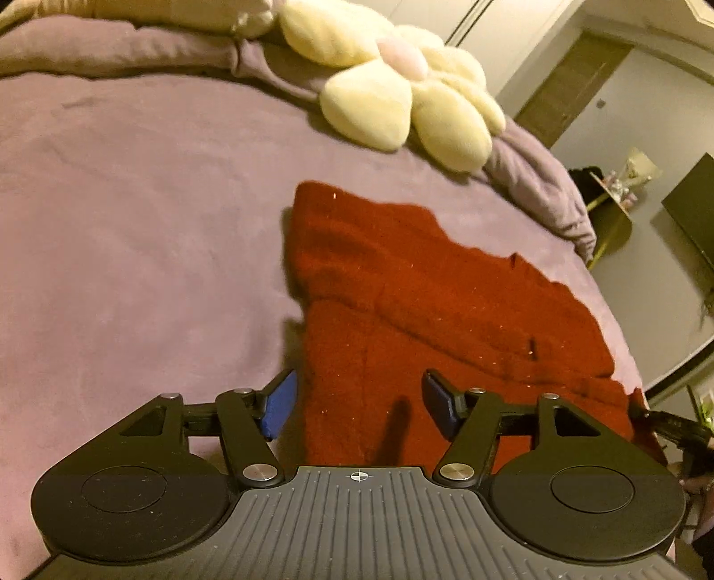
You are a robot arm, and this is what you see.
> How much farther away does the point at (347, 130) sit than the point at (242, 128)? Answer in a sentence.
The range offset of the point at (347, 130) beyond the point at (242, 128) is 10.5 cm.
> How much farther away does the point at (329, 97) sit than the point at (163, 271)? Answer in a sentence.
The range offset of the point at (329, 97) beyond the point at (163, 271) is 24.5 cm.
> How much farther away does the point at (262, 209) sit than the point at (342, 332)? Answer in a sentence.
The range offset of the point at (262, 209) beyond the point at (342, 332) is 9.6 cm.
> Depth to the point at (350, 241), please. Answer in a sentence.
The distance between the lens and the point at (350, 241) is 23.4 cm.
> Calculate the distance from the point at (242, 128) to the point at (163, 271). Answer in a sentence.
The actual distance between the point at (242, 128) and the point at (163, 271) is close to 24.8 cm.
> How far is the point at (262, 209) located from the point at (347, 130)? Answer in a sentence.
The point at (347, 130) lies at a distance from the point at (262, 209) of about 25.9 cm.
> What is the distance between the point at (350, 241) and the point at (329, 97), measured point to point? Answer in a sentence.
The Euclidean distance from the point at (350, 241) to the point at (329, 97) measures 33.6 cm.
